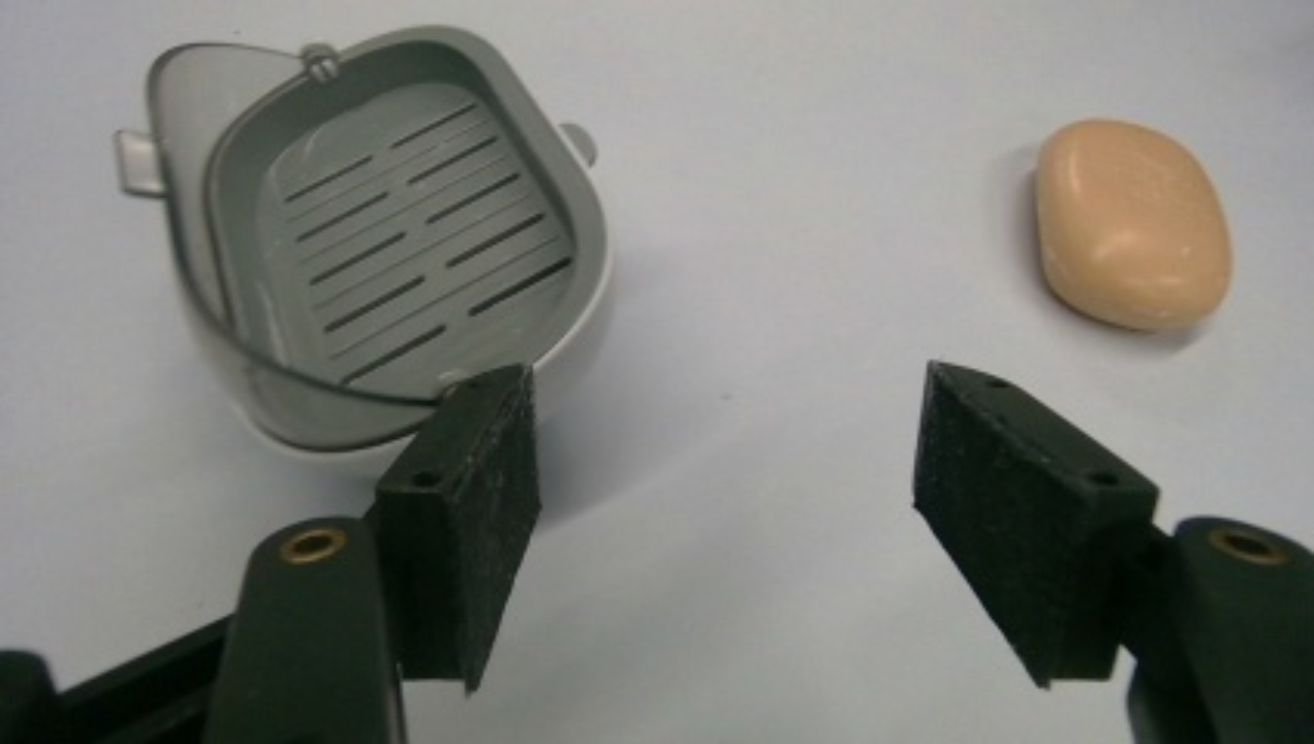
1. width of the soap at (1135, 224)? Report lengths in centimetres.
5.9
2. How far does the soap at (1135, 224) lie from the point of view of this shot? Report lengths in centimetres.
20.6
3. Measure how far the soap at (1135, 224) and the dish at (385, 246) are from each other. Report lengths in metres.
0.219
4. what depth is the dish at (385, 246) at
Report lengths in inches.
6.5
